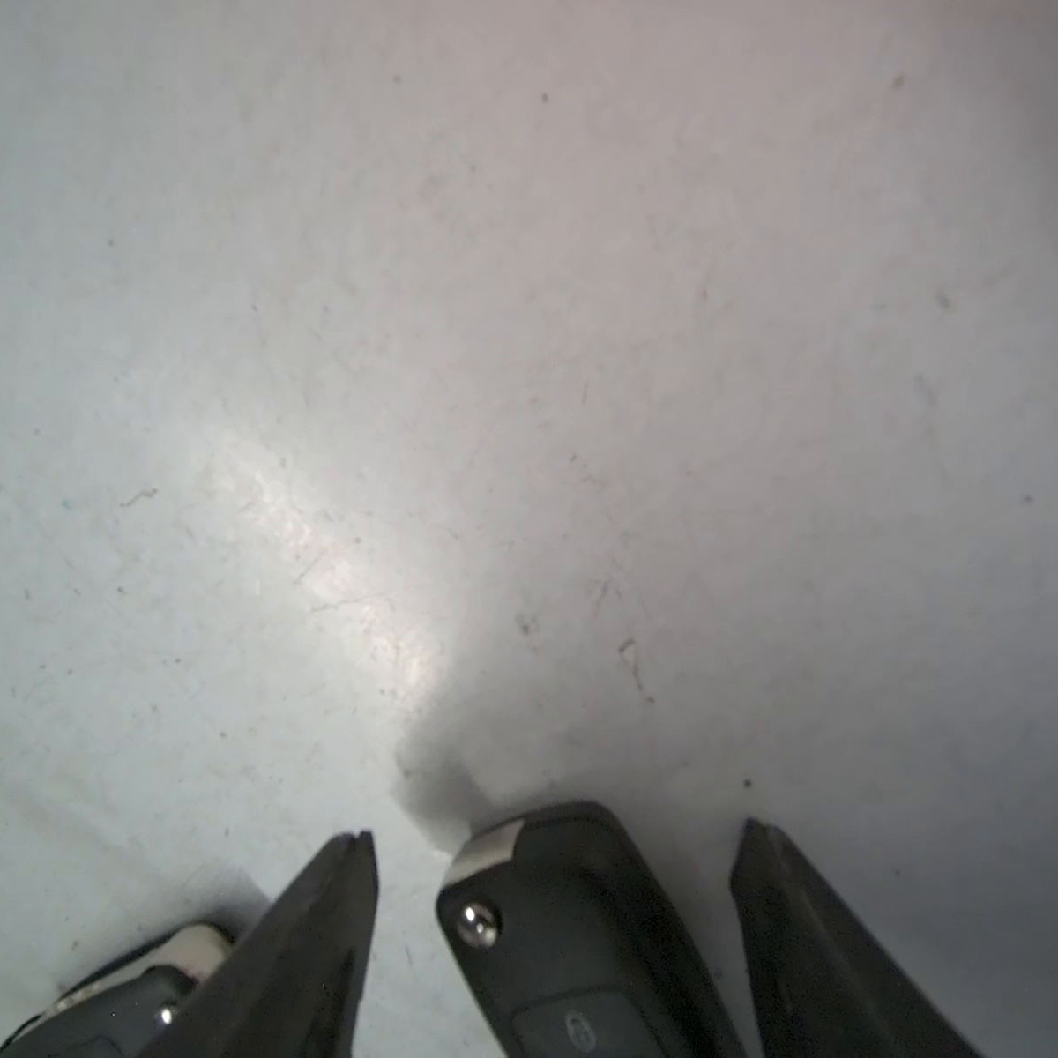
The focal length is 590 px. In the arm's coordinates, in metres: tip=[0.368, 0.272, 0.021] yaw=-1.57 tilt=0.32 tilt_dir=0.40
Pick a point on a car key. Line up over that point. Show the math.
Car key: at (550, 914)
Spot straight below the gripper: (552, 866)
Error right in the picture: about 0.001 m
Error up in the picture: about -0.002 m
Picture right, in the arm's axes = (cos(yaw), sin(yaw)) = (cos(-1.57), sin(-1.57)) = (0.001, -1.000)
Picture up, in the arm's axes = (-sin(yaw), cos(yaw)) = (1.000, 0.001)
Move = error right * picture right + error up * picture up = 0.001 * (0.001, -1.000) + (-0.002) * (1.000, 0.001) = (-0.002, -0.001) m
New position = tip + move = (0.368, 0.272) + (-0.002, -0.001) = (0.366, 0.271) m
Length of the move = sqrt((-0.002)^2 + (-0.001)^2) = 0.002 m
Lined up already (within 0.02 m)? 0.002 < 0.02, so yes
